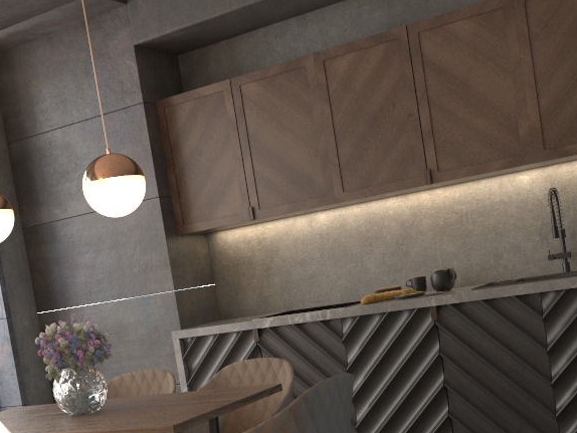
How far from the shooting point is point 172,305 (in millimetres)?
5634

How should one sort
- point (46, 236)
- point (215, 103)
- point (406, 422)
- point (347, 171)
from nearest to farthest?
1. point (406, 422)
2. point (347, 171)
3. point (215, 103)
4. point (46, 236)

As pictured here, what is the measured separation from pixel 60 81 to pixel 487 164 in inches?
113

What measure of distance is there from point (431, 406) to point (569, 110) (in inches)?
65.8

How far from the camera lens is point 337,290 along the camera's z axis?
5.64m

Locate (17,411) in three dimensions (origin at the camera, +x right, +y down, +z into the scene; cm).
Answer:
(-125, 89, 395)

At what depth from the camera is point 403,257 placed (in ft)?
17.9

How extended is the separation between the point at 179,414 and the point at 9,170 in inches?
144

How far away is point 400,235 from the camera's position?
17.9 ft

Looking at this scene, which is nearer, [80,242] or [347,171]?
[347,171]

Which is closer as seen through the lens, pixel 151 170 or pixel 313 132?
pixel 313 132

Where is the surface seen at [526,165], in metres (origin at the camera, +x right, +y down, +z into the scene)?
(1.23, -0.26, 4.79)

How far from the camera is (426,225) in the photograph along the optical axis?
5.38 meters

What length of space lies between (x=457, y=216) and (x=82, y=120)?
2501 millimetres

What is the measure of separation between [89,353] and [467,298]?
6.94ft

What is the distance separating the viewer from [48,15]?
567 cm

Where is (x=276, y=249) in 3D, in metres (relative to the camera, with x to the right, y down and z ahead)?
(-0.08, 0.22, 5.84)

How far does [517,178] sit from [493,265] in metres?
0.51

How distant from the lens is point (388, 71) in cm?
511

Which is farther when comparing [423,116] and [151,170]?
[151,170]

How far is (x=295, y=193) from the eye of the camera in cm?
539

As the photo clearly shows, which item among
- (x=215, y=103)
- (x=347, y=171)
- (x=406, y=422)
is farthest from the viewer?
(x=215, y=103)

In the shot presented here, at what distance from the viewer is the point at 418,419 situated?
4792 mm
